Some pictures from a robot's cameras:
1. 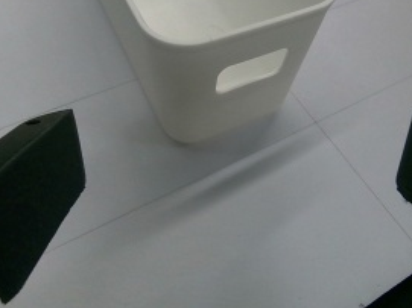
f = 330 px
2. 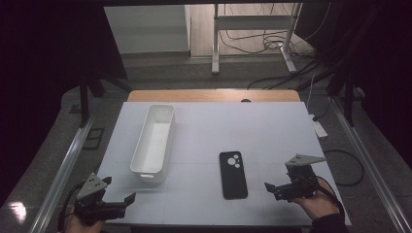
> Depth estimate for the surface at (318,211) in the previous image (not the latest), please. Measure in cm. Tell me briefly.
Looks like 19.7 cm.
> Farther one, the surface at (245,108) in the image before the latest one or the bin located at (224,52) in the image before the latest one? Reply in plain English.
The surface at (245,108) in the image before the latest one, I'd say.
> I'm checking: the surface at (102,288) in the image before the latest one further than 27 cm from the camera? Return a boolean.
False
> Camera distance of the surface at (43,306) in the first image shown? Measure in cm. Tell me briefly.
Its depth is about 17.1 cm.
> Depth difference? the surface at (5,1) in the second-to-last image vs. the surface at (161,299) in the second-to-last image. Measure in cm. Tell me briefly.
11.0 cm farther.
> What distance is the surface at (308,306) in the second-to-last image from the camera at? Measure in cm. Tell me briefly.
Roughly 17.2 cm.
